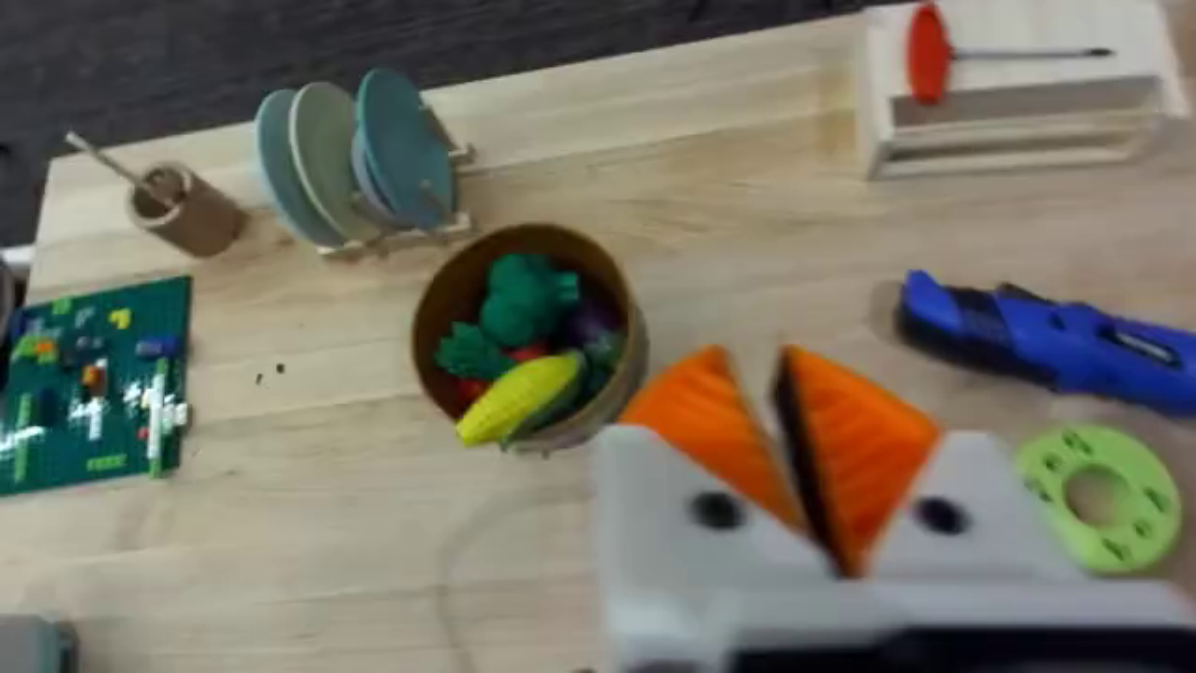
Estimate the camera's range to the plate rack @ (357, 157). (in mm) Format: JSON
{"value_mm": 473}

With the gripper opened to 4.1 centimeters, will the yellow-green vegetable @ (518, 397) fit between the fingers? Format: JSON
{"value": true}

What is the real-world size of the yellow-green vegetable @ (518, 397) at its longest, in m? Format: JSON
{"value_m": 0.09}

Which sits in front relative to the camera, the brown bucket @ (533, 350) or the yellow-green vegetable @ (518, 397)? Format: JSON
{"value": "yellow-green vegetable"}

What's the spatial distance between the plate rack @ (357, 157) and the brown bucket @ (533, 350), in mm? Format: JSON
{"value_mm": 187}

